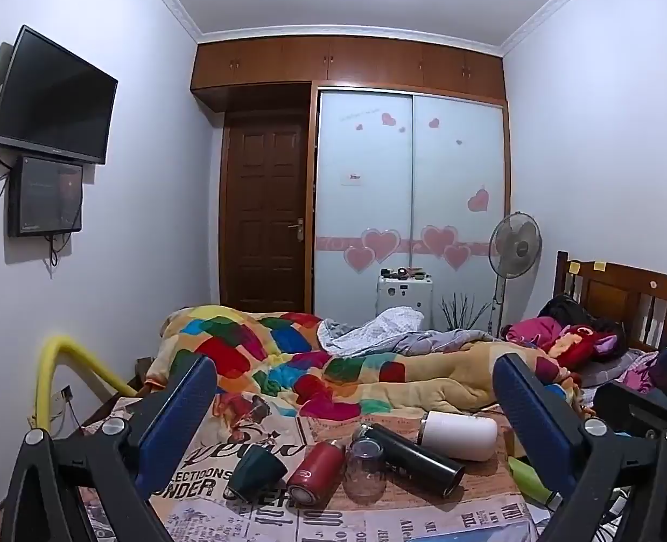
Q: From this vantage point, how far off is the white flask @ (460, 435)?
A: Its depth is about 0.485 metres.
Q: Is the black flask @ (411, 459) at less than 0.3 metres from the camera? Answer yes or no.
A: No
